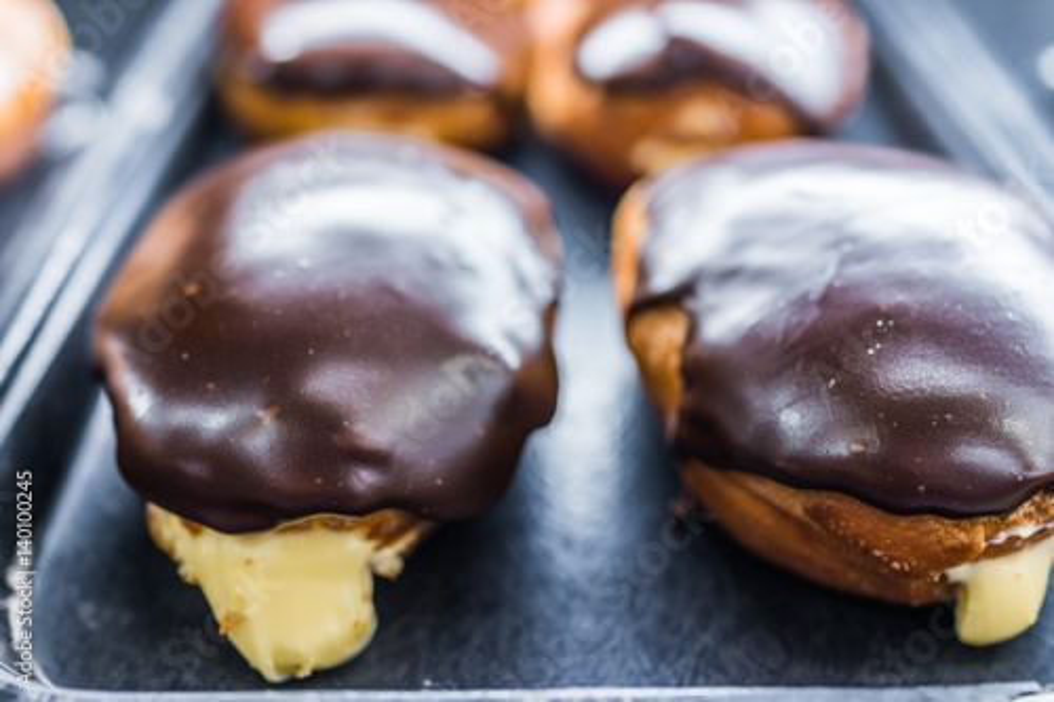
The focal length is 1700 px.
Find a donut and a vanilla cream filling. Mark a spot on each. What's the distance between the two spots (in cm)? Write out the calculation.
Donut: at (327, 374), depth: about 30.2 cm
Vanilla cream filling: at (283, 591), depth: about 30.3 cm
Offset across the image: about 4.0 cm
Depth offset = 30.3 - 30.2 = 0.1 cm
Straight-line distance = sqrt(offset across the image^2 + depth offset^2) = sqrt(4.0^2 + 0.1^2) = 4.0 cm
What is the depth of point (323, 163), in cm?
34.7
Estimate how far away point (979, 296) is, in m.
0.305
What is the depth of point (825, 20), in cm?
41.6
